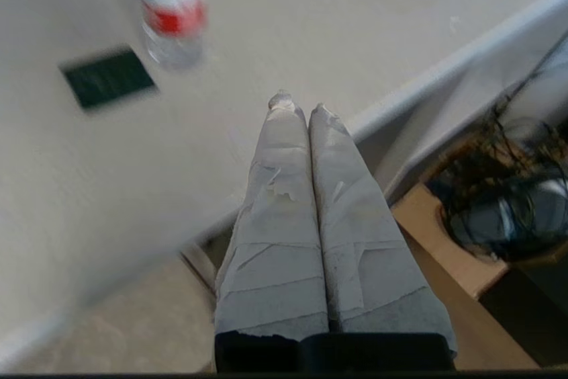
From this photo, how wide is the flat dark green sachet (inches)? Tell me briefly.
About 3.3 in across.
